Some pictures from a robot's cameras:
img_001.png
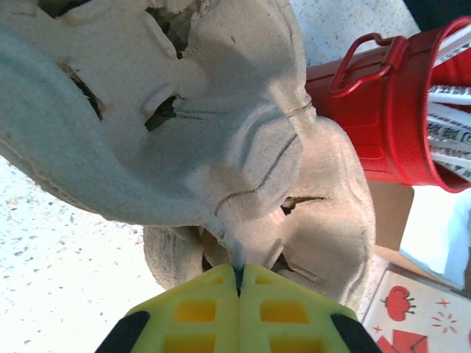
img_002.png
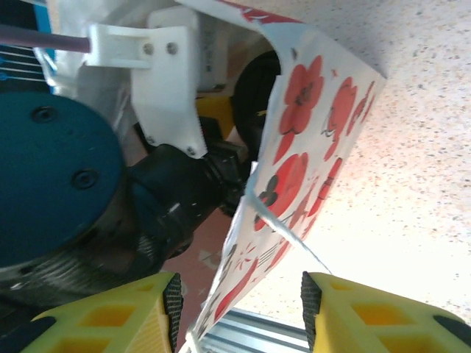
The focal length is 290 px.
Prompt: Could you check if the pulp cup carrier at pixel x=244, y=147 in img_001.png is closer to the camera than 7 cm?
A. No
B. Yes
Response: A

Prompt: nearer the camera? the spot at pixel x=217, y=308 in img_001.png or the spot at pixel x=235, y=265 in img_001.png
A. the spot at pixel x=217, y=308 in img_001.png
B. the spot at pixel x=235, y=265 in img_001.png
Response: A

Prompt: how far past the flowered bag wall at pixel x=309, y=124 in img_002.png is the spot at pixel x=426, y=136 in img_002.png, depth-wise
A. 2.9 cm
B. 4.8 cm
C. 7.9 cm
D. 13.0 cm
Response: D

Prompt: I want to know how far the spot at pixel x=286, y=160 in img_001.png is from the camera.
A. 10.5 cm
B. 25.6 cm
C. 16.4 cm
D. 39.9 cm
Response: A

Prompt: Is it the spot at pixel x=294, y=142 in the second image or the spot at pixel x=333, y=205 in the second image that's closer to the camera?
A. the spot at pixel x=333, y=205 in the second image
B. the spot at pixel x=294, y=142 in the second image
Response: B

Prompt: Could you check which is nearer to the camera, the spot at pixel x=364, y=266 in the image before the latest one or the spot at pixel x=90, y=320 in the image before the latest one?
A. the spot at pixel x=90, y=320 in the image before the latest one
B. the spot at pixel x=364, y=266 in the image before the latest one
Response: B

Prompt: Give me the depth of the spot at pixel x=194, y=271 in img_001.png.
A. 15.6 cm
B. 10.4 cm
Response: B

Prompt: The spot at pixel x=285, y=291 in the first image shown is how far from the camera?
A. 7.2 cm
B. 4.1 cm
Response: A

